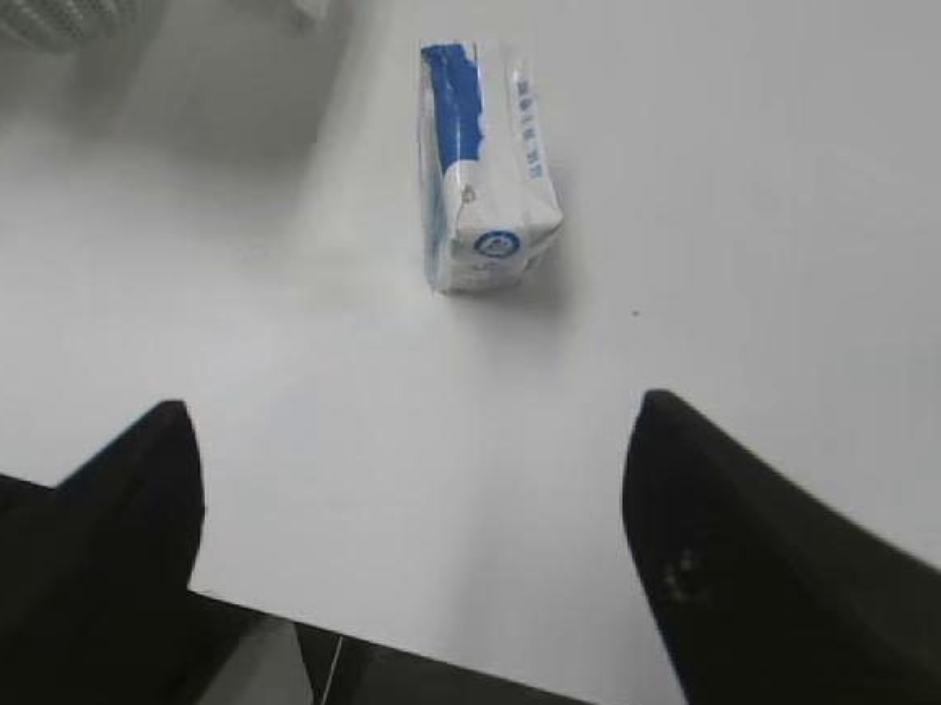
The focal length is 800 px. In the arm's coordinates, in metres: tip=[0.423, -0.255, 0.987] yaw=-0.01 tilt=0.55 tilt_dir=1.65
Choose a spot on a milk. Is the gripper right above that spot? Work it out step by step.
Milk: pixel (485, 163)
Where the gripper would land: (434, 418)
Offset right in the image: about 0.017 m
Offset up in the image: about 0.078 m
Image right, in the arm's axes = (cos(yaw), sin(yaw)) = (cos(-0.01), sin(-0.01)) = (1.000, -0.010)
Image up, in the arm's axes = (-sin(yaw), cos(yaw)) = (0.010, 1.000)
Move = offset right * image right + offset up * image up = 0.017 * (1.000, -0.010) + 0.078 * (0.010, 1.000) = (0.018, 0.078) m
Goal = tip + move = (0.423, -0.255) + (0.018, 0.078) = (0.441, -0.177) m
Distance to move = sqrt(0.018^2 + 0.078^2) = 0.080 m
Lined up (within 0.02 m)? 0.080 >= 0.02, so no
